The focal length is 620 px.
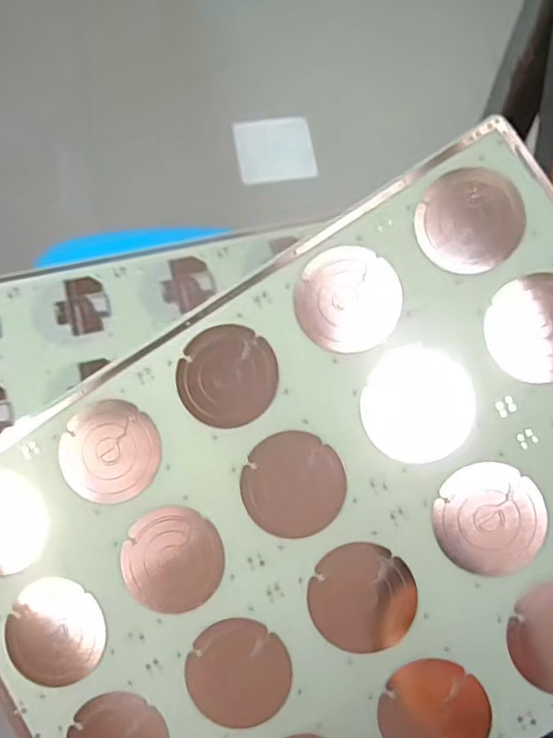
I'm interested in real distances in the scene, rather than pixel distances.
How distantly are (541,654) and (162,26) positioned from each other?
2.253 metres

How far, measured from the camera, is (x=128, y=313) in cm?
53.7

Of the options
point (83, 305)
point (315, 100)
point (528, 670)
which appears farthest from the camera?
point (315, 100)

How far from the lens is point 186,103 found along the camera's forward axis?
2302 millimetres

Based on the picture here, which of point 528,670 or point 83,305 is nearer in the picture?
point 528,670

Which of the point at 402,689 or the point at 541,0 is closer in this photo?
the point at 402,689

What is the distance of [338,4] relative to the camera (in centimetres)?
214.0

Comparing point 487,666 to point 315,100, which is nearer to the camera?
point 487,666

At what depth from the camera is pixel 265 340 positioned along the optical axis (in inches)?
15.68

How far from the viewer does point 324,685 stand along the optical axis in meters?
0.334

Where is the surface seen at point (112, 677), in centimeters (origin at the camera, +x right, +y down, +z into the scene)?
(-9.9, 19.0, 35.3)

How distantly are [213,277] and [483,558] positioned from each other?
32.8 cm

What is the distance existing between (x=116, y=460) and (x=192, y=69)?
2113mm

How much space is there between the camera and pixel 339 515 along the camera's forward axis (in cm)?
36.0

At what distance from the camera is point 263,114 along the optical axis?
235.6cm

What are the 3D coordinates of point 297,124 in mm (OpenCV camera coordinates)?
(89, -771, 2317)

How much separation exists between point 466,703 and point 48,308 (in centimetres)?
43.2

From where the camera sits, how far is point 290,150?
7.798 ft

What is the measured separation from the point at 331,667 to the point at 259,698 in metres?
0.047

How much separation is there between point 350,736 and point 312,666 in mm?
46

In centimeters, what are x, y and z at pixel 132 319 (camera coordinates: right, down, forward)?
(-11.4, -3.0, 53.5)

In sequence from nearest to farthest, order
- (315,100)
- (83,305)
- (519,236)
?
(519,236)
(83,305)
(315,100)

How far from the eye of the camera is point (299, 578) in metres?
0.353
